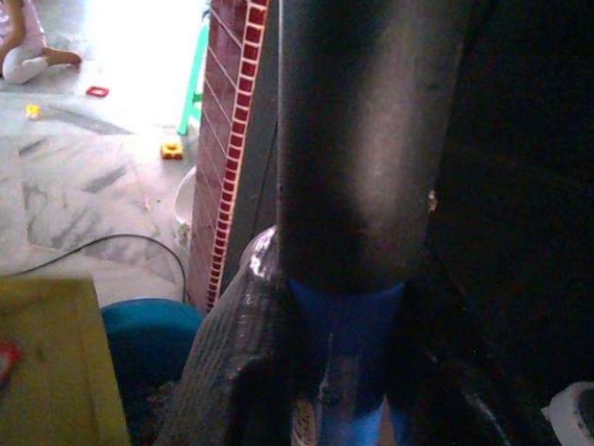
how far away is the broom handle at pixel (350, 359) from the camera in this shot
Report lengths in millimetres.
68 mm
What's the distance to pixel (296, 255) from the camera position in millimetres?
63 mm
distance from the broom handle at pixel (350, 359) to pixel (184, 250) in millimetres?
1011 mm
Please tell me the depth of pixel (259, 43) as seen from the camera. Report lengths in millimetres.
434 mm
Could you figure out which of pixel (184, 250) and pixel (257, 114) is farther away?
pixel (184, 250)
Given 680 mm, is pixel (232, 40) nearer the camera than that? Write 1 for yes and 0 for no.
1
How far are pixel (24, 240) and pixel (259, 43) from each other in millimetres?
864 mm
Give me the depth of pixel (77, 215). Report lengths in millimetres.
1064 mm
